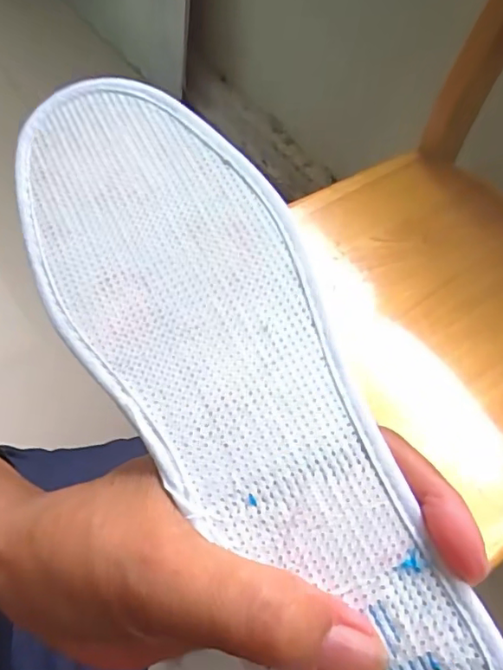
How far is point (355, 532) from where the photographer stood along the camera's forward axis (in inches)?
5.61

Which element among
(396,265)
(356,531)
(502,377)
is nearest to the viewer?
(356,531)

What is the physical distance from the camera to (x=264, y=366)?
159mm

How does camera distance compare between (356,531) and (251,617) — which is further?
(356,531)

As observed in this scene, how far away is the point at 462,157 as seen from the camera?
0.759 metres

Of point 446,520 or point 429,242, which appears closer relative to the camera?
point 446,520

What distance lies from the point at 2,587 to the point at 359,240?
1.811ft

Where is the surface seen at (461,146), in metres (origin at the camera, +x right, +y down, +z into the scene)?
(0.270, -0.240, 0.753)

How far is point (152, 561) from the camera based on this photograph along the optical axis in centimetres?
12.8

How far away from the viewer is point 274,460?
0.491 feet

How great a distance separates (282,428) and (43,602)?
0.254ft

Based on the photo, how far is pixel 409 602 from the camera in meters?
0.136

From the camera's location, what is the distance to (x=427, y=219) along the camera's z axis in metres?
0.678

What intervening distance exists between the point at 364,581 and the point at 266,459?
4.0 cm

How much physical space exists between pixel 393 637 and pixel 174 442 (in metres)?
0.075

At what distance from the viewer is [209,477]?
150 millimetres

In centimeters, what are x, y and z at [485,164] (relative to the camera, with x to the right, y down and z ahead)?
(29.9, -21.6, 74.5)

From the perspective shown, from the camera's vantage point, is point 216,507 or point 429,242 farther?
point 429,242

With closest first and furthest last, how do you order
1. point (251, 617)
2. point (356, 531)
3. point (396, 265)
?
point (251, 617)
point (356, 531)
point (396, 265)

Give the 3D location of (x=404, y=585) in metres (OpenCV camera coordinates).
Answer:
(0.039, 0.064, 0.137)

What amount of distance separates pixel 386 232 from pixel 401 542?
55.2cm

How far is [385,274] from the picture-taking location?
628 millimetres

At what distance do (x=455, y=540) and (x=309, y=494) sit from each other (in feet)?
0.123
